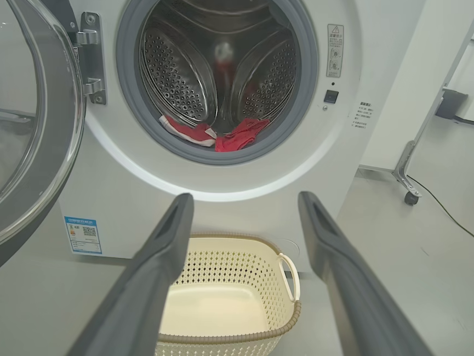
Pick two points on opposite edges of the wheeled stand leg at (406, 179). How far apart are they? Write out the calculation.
True span ≈ 23.0 cm
Opposite edges: (403, 151), (409, 205)
Apparent span = √((409 − 403)² + (205 − 151)²) = 54 px
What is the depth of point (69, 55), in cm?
25.7
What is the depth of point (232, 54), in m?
0.66
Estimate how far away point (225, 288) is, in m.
0.58
